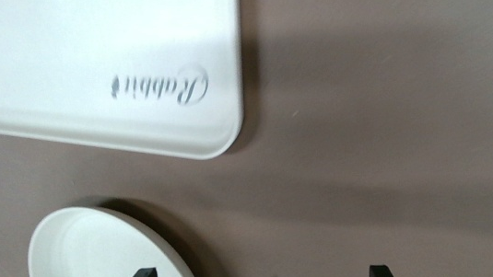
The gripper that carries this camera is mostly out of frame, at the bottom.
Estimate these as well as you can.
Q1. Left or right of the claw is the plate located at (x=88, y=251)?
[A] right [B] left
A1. B

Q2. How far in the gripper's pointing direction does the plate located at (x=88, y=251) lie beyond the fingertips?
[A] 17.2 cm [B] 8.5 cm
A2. A

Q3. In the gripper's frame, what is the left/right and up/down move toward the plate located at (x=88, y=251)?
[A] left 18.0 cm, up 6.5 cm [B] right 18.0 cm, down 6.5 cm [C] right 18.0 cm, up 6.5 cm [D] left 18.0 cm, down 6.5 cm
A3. D

